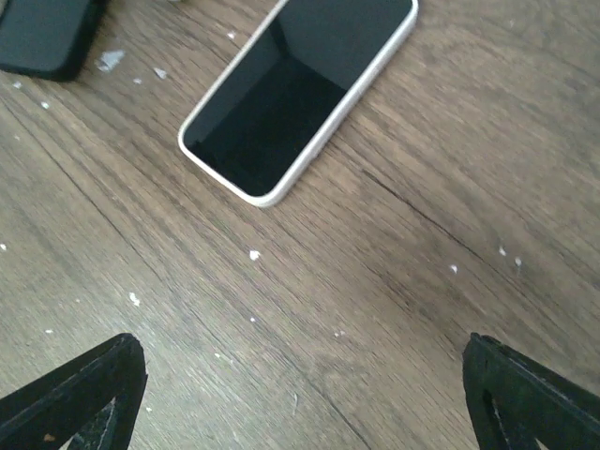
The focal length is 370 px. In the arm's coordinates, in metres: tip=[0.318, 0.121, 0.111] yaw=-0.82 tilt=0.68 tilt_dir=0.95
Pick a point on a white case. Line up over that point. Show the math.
White case: at (376, 66)
Where the gripper would land: (334, 333)
Offset right in the picture: about 0.028 m
Offset up in the picture: about 0.145 m
Picture right, in the arm's axes = (cos(yaw), sin(yaw)) = (cos(-0.82), sin(-0.82)) = (0.682, -0.731)
Picture up, in the arm's axes = (-sin(yaw), cos(yaw)) = (0.731, 0.682)
Move = offset right * picture right + offset up * picture up = 0.028 * (0.682, -0.731) + 0.145 * (0.731, 0.682) = (0.125, 0.078) m
New position = tip + move = (0.318, 0.121) + (0.125, 0.078) = (0.443, 0.199) m
Length of the move = sqrt(0.125^2 + 0.078^2) = 0.147 m
Lined up already (within 0.02 m)? 0.147 >= 0.02, so no
